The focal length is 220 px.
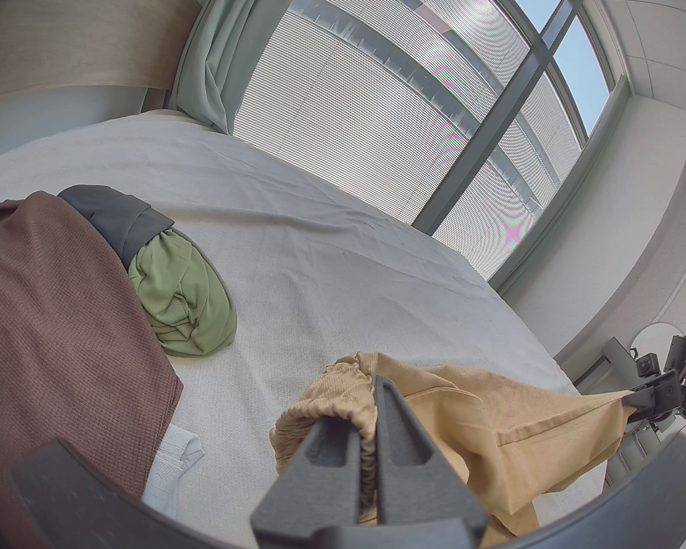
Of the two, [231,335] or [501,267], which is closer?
[231,335]

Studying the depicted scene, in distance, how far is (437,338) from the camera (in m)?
0.41

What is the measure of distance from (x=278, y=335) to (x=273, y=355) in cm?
2.8

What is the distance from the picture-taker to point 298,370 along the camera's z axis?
22.8 centimetres

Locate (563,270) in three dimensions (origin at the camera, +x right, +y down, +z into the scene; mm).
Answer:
(1809, -13, 1346)

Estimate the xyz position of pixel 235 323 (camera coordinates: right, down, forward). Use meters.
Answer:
(-0.111, 0.050, 0.220)

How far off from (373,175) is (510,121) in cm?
97.9

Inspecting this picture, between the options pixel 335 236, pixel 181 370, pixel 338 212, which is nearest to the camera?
pixel 181 370

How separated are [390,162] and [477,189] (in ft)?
2.09

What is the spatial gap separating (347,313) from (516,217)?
6.194ft

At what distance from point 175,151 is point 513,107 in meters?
1.71

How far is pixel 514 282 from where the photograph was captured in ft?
5.56

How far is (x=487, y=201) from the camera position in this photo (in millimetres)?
1353

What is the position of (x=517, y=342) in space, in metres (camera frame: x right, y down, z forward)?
(0.618, 0.254, 0.648)

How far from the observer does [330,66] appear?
79.5cm

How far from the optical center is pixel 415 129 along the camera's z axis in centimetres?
107.3

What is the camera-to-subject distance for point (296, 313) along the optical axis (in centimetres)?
28.9

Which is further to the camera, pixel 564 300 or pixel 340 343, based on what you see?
pixel 564 300

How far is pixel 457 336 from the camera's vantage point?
458 mm

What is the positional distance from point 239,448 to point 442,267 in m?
0.91

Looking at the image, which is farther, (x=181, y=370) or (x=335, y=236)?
(x=335, y=236)

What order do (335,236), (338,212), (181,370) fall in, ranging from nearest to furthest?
(181,370) → (335,236) → (338,212)

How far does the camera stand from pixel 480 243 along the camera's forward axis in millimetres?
1578
